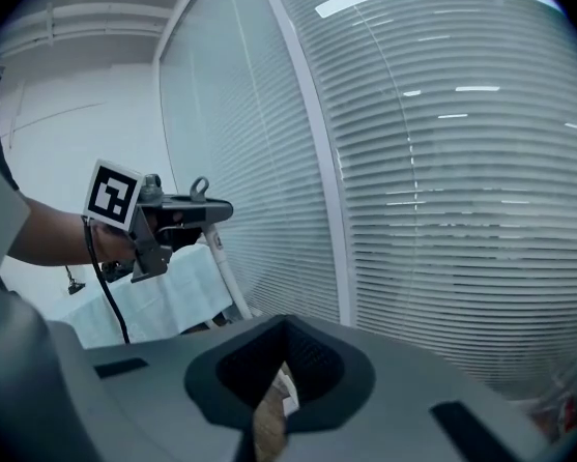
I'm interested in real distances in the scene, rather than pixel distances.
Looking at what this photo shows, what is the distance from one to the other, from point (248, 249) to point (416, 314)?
0.622 m

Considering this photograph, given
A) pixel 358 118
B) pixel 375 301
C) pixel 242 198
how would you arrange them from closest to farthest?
1. pixel 358 118
2. pixel 375 301
3. pixel 242 198

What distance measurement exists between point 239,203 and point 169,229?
0.413 metres

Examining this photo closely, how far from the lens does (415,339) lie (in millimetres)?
314

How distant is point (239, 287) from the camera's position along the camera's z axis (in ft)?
2.779

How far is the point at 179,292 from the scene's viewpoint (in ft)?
2.363

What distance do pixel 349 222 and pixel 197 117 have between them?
2.613 feet

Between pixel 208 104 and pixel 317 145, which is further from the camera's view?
pixel 208 104

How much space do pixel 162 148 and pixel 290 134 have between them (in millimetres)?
1170

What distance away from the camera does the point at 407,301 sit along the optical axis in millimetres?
310

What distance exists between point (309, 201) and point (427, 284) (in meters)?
0.346

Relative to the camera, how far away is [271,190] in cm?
46.6

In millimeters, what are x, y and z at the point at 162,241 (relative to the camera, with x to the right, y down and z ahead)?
(-175, 14, 182)

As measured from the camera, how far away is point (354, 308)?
406mm

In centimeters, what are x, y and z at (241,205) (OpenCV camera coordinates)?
(-17.8, -9.7, 58.0)

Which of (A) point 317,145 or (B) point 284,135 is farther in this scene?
(B) point 284,135

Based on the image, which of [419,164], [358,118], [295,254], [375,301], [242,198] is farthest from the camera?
[242,198]

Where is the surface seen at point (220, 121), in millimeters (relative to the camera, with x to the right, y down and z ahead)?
(-258, -418, 500)

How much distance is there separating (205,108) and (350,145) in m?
0.640

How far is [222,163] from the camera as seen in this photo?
0.572 meters

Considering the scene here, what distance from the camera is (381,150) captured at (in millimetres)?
256

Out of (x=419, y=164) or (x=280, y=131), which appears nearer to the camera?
(x=419, y=164)

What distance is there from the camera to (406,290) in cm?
30.5
